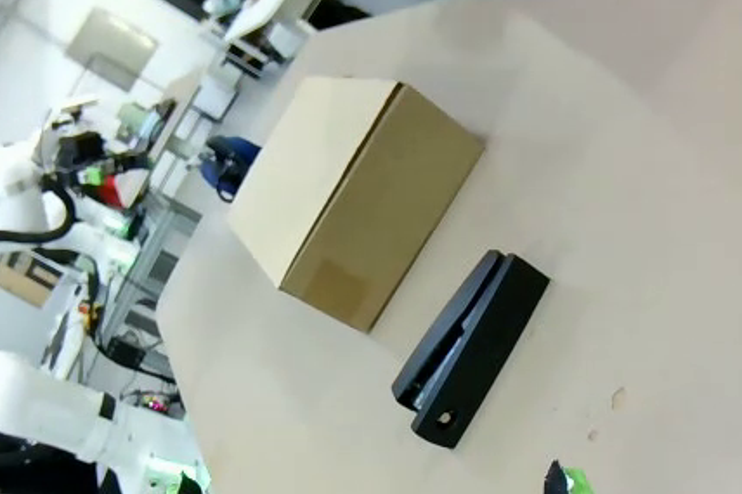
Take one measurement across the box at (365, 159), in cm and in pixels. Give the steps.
Real size ≈ 17.8 cm
Endpoints: (284, 290), (409, 89)
Apparent size = √((409 − 284)² + (290 − 89)²) = 237 px
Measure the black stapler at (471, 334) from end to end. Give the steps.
Real size ≈ 11.8 cm
Endpoints: (414, 431), (518, 258)
Apparent size = √((518 − 414)² + (431 − 258)²) = 202 px
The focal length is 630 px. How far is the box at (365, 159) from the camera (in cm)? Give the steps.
Depth = focal length × real size / apparent size = 630 × 17.8 / 237 = 47.3 cm
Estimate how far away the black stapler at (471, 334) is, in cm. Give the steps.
Depth = focal length × real size / apparent size = 630 × 11.8 / 202 = 36.8 cm
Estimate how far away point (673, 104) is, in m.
0.342
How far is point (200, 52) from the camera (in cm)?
560.7
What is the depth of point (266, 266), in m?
0.505
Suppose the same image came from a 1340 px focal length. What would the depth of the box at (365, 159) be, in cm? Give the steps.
Depth = focal length × real size / apparent size = 1340 × 17.8 / 237 = 100.6 cm
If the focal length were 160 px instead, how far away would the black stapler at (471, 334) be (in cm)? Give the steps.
Depth = focal length × real size / apparent size = 160 × 11.8 / 202 = 9.3 cm
